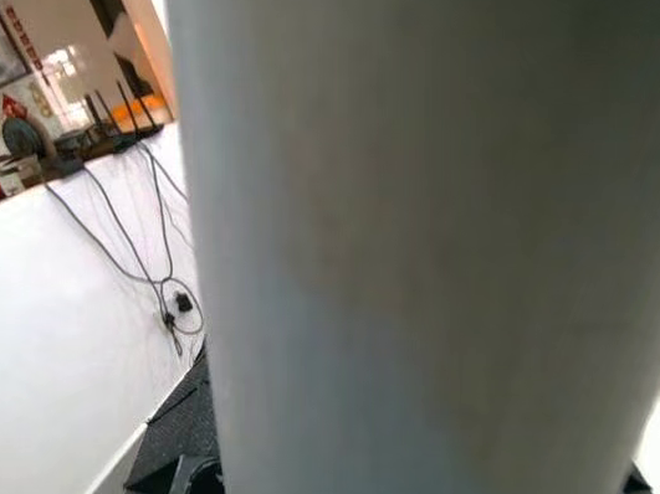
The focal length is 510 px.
Prompt: At what distance from the camera does the spot at 593,94 appear in cm?
Response: 4.4

Prompt: At what distance from the camera does the white leg at 436,258 appear in cm?
Response: 4.8

Prompt: At what distance from the camera does the spot at 374,435 appear in cm?
Response: 5.5

Prompt: At what distance from the camera does the spot at 435,332 appear in cm?
Response: 5.0

Prompt: At what distance from the camera does the spot at 213,214 appear in cm?
Response: 5.3

Prompt: At what distance from the camera does the spot at 569,269 appear in cm?
Response: 4.8

Prompt: Give me the range from the camera to the spot at 141,471. In cm, please.
Response: 7.1

